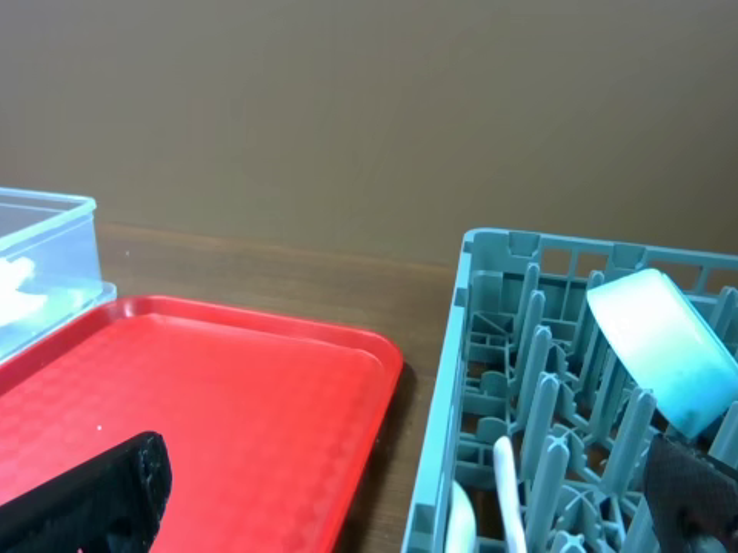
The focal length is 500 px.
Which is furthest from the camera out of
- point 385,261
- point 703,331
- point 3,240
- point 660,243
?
point 385,261

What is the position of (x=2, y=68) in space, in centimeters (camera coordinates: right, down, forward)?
(-47.2, -26.9, 67.7)

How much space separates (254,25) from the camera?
0.568 meters

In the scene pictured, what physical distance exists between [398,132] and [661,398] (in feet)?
1.320

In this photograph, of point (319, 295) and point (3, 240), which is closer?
point (3, 240)

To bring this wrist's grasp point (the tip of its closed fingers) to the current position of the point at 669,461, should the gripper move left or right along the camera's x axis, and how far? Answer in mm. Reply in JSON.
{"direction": "right", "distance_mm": 45}

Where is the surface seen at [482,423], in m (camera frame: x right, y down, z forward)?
(0.077, 0.100, 0.335)

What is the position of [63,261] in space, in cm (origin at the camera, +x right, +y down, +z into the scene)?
(-27.3, -1.3, 46.8)

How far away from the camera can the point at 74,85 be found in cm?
66.0

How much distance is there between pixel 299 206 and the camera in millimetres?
649

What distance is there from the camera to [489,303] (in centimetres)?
48.8

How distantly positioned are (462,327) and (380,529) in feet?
0.424

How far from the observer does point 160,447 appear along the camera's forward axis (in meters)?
0.096

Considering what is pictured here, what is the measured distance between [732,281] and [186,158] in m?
0.637

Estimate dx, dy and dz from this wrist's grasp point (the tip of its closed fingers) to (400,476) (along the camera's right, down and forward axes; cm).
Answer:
(1.4, 9.9, 23.6)

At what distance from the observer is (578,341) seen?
1.417 feet

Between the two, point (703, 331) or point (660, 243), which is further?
point (660, 243)

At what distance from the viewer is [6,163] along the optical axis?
740 mm

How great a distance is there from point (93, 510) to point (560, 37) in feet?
1.810

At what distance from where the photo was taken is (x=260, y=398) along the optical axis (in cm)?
39.9

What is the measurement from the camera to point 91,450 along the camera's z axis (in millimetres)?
348

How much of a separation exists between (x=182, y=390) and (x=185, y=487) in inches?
3.94

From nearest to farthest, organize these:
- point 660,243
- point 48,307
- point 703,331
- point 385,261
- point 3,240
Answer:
point 703,331 < point 3,240 < point 48,307 < point 660,243 < point 385,261

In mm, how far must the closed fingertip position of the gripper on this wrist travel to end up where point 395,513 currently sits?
238

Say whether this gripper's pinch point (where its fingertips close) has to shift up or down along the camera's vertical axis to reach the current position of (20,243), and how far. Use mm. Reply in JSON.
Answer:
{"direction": "up", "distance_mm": 61}

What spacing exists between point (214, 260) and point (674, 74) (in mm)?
554
